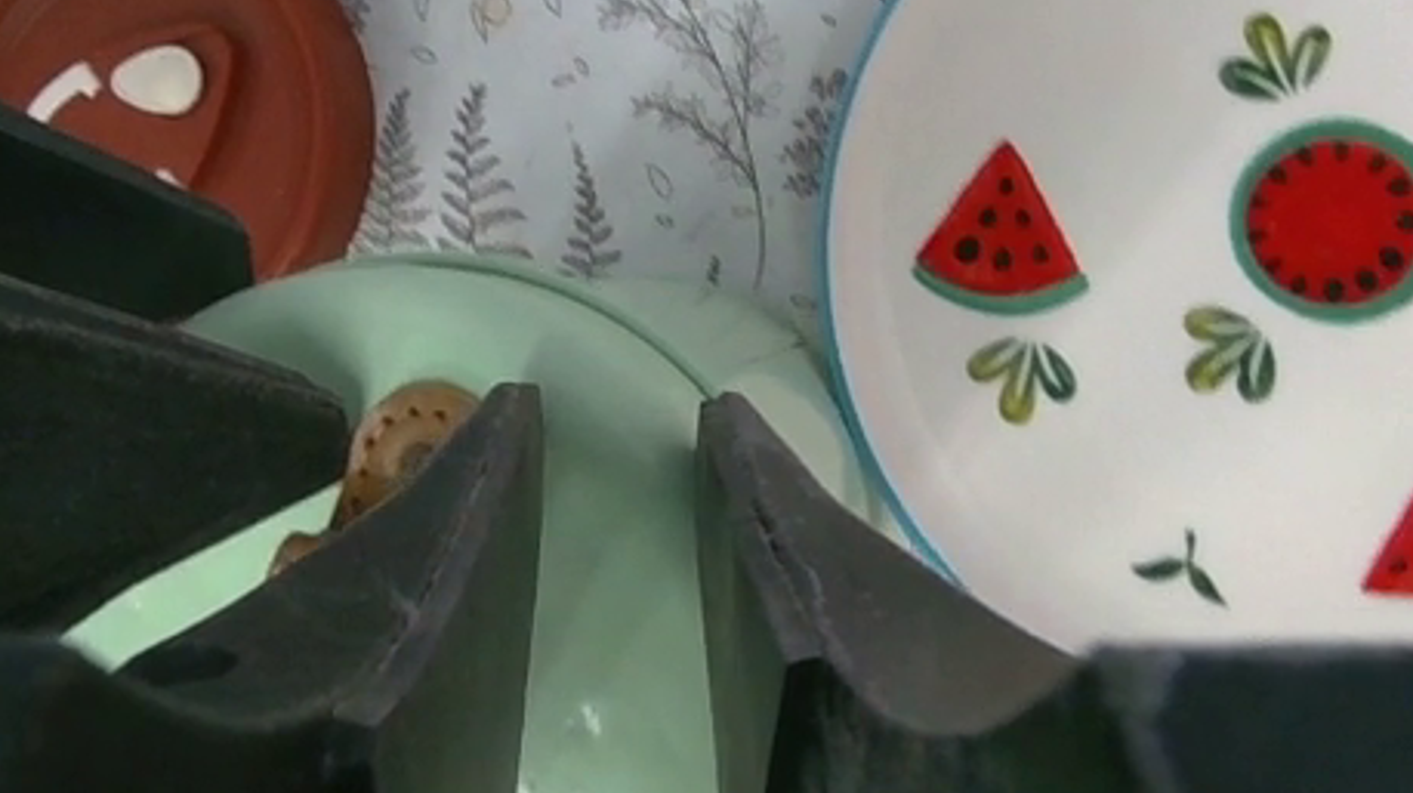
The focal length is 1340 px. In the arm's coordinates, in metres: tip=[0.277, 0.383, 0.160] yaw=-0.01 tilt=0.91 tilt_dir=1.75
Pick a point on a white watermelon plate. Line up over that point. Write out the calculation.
White watermelon plate: pixel (1343, 180)
Going straight down, the gripper lands at: (624, 417)
Gap right in the picture ≈ 0.113 m
Gap up in the picture ≈ 0.035 m
Picture right, in the arm's axes = (cos(yaw), sin(yaw)) = (cos(-0.01), sin(-0.01)) = (1.000, -0.010)
Picture up, in the arm's axes = (-sin(yaw), cos(yaw)) = (0.010, 1.000)
Move = gap right × picture right + gap up × picture up = 0.113 × (1.000, -0.010) + 0.035 × (0.010, 1.000) = (0.113, 0.034) m
Goal = tip + move = (0.277, 0.383) + (0.113, 0.034) = (0.390, 0.417) m
Length of the move = √(0.113² + 0.034²) = 0.118 m
Lined up before the move (within 0.02 m)? 0.118 ≥ 0.02, so no
